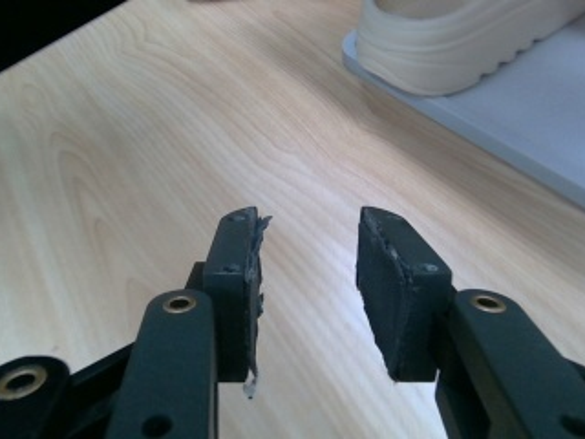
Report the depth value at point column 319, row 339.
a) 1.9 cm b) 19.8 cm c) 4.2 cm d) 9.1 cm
b

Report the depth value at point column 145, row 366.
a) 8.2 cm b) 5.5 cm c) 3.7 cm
b

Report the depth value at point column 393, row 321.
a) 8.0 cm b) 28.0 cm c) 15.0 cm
a

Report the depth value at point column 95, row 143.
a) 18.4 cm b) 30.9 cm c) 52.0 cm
b

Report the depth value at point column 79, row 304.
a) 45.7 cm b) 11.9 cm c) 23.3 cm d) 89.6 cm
c

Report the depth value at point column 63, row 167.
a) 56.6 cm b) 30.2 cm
b

